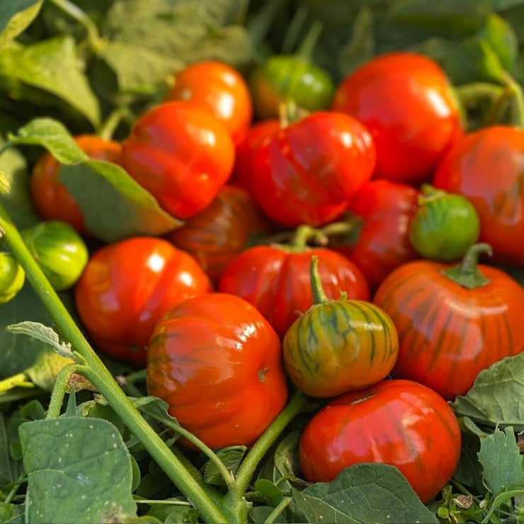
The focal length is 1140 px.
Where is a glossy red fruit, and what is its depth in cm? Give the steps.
Location: (384, 435)
Edge pixels: (302, 434), (459, 435)
Apparent size = √((459 - 302)² + (435 - 434)²) = 157 px
Actual size ≈ 6.1 cm
Depth = focal length · actual size / apparent size = 1140 · 6.1 / 157 = 44.3 cm
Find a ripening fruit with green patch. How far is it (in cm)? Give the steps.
Location: (339, 344)
Edge pixels: (284, 357), (396, 331)
Apparent size = √((396 - 284)² + (357 - 331)²) = 115 px
Actual size ≈ 4.5 cm
Depth = focal length · actual size / apparent size = 1140 · 4.5 / 115 = 44.6 cm
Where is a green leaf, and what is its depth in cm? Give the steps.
Location: (99, 186)
Edge pixels: (25, 125), (160, 234)
Apparent size = √((160 - 25)² + (234 - 125)²) = 174 px
Actual size ≈ 7.9 cm
Depth = focal length · actual size / apparent size = 1140 · 7.9 / 174 = 51.8 cm
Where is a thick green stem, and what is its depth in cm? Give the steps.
Location: (263, 450)
Edge pixels: (229, 503), (301, 391)
Apparent size = √((301 - 229)² + (503 - 391)²) = 133 px
Actual size ≈ 5.3 cm
Depth = focal length · actual size / apparent size = 1140 · 5.3 / 133 = 45.4 cm
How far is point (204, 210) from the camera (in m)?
0.55
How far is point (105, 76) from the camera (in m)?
0.62
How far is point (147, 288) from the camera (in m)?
0.51
